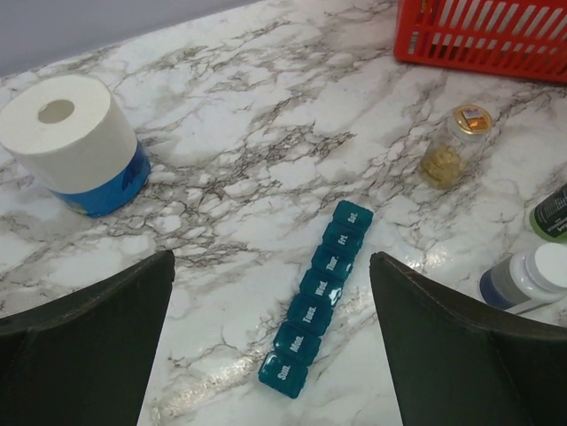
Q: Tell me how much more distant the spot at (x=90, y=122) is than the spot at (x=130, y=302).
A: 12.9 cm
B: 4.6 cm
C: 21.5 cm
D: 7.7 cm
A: C
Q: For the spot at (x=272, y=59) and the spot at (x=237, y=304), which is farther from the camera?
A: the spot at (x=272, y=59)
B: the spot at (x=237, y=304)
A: A
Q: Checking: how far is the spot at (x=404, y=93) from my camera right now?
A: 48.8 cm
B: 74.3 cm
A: A
